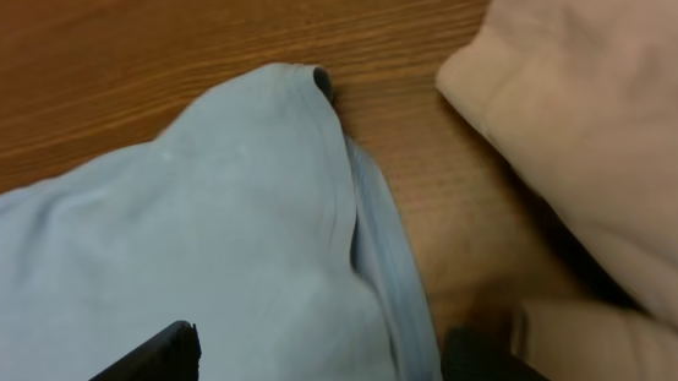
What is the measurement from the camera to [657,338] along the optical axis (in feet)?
0.348

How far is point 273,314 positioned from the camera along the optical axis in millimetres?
175

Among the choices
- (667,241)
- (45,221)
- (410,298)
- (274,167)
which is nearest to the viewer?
(667,241)

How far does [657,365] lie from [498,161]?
8.6 centimetres

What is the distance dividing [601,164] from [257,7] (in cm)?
17.6

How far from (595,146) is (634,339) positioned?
5.6 cm

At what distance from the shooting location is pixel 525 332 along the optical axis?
0.379 feet

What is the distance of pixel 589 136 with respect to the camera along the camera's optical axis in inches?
4.99

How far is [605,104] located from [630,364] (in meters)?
0.076

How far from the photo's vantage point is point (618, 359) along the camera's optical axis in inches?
4.19

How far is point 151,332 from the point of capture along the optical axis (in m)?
0.188

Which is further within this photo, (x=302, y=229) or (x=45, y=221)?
(x=45, y=221)

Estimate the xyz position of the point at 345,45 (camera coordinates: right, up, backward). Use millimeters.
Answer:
(3, 70, -195)

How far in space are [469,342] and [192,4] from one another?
0.226 metres

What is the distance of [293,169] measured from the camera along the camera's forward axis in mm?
187

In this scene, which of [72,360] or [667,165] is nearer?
[667,165]

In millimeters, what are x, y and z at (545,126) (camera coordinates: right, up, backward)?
(68, 21, -135)

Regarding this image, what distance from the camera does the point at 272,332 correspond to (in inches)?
6.84

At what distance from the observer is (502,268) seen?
158 millimetres

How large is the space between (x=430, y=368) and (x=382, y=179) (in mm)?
79

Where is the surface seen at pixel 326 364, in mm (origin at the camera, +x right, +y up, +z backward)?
(-6, -73, -166)

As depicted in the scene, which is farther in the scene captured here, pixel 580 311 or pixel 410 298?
pixel 410 298

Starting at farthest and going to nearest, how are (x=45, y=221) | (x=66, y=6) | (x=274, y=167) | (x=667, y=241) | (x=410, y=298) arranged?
(x=66, y=6), (x=45, y=221), (x=274, y=167), (x=410, y=298), (x=667, y=241)
